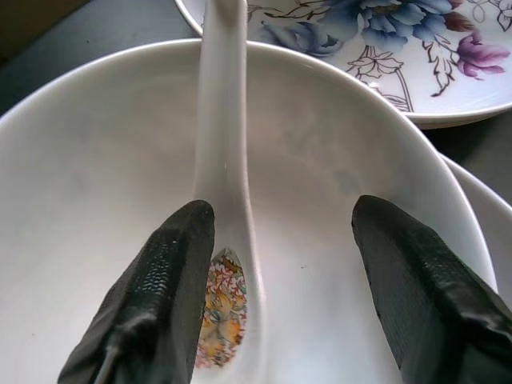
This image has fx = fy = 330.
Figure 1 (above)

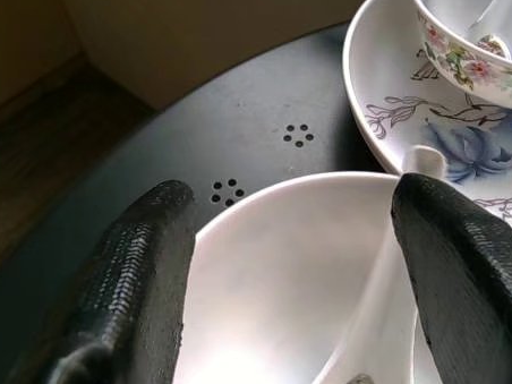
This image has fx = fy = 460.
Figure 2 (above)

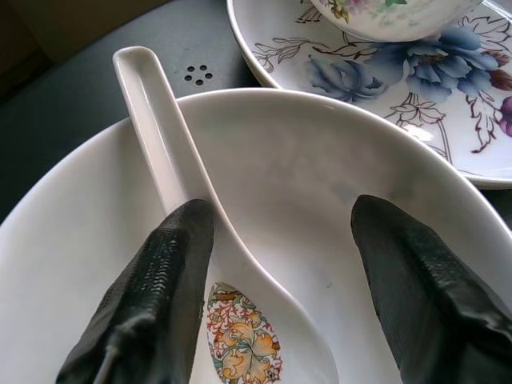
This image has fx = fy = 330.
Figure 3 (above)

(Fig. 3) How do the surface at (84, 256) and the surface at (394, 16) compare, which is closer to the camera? The surface at (84, 256).
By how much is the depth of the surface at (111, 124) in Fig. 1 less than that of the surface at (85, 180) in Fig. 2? 5 in.
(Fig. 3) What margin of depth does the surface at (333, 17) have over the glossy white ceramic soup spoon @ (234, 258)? 2 in.
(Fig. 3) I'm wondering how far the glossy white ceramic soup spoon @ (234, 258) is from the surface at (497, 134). 6 in.
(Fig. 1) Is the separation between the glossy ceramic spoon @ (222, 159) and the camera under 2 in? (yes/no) No.
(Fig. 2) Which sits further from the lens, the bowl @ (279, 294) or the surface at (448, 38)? The surface at (448, 38).
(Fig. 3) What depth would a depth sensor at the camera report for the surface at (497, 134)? 7 in.
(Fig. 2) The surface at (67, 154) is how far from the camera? 41 in.
